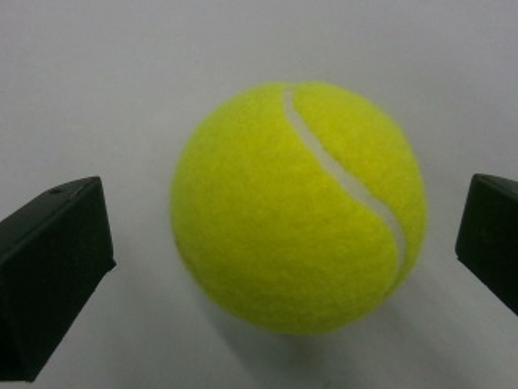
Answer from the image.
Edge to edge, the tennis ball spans 0.059m.
